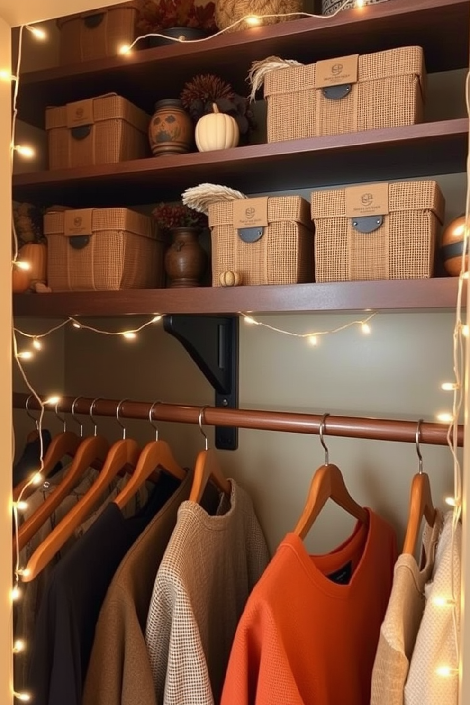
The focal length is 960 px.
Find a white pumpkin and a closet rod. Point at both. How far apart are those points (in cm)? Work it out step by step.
White pumpkin: at (216, 131), depth ≈ 220.1 cm
Closet rod: at (256, 420), depth ≈ 218.9 cm
Offset in the image plane ≈ 67.0 cm
Depth offset = 220.1 − 218.9 = 1.2 cm
Total distance = √(offset in the image plane² + depth offset²) = √(67.0² + 1.2²) = 67.0 cm
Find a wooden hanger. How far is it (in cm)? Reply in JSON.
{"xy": [85, 504], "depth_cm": 210.9}
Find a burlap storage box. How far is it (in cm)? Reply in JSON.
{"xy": [346, 94], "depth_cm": 205.2}
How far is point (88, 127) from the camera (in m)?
2.332
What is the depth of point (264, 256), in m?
2.094
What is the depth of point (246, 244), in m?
2.119
